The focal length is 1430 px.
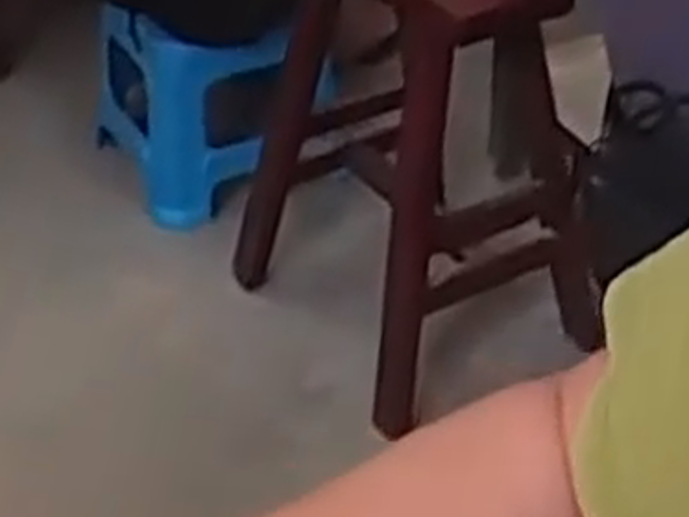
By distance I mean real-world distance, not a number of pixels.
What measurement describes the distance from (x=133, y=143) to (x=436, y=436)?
5.934 feet

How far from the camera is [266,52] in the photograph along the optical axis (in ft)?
6.838

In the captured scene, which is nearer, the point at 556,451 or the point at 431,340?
the point at 556,451

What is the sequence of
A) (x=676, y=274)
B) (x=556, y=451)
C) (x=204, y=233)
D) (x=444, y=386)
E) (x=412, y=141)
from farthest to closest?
1. (x=204, y=233)
2. (x=444, y=386)
3. (x=412, y=141)
4. (x=556, y=451)
5. (x=676, y=274)

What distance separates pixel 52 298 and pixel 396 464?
5.220 ft

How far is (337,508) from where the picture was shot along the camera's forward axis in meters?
0.396

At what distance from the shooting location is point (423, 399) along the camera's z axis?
1793 mm

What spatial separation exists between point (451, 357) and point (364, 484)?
1.394 metres

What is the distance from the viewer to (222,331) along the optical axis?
1.979m

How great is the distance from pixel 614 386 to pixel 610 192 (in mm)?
576

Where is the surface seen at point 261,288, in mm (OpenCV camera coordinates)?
(-114, 42, 2002)

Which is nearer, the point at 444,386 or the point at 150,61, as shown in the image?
the point at 444,386

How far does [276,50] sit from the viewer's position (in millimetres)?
2068

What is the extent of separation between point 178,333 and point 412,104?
1.777ft

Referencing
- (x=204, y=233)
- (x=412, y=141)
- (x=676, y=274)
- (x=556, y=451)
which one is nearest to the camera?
(x=676, y=274)

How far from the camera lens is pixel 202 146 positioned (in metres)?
2.199

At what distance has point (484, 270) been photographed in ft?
5.718

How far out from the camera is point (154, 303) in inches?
77.29

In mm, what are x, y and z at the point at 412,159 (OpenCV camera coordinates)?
(78, -113, 1633)

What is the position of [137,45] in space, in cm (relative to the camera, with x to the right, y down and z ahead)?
(-29.5, -30.6, 206.8)

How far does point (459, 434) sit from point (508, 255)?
1337 mm

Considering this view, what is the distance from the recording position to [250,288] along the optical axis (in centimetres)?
199.7
